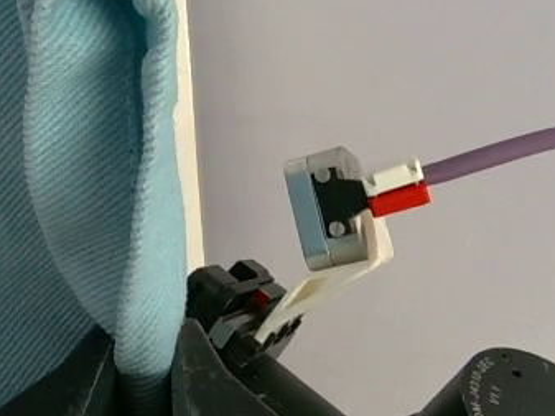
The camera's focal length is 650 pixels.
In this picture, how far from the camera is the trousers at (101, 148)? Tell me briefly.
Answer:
The trousers at (101, 148) are at a depth of 13 centimeters.
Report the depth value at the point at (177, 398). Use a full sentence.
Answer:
The camera is separated from the point at (177, 398) by 9 centimeters.
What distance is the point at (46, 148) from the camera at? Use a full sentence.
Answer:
From where the picture was taken, the point at (46, 148) is about 13 centimeters away.
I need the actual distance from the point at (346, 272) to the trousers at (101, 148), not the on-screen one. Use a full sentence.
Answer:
The real-world distance between the point at (346, 272) and the trousers at (101, 148) is approximately 12 centimeters.
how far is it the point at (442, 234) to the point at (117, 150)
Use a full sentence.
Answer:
The distance separating the point at (442, 234) and the point at (117, 150) is roughly 48 centimeters.
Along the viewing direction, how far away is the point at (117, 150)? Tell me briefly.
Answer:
The point at (117, 150) sits 13 centimeters from the camera.
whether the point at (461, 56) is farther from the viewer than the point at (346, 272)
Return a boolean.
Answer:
True
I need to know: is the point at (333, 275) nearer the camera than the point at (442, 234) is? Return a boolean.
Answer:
True
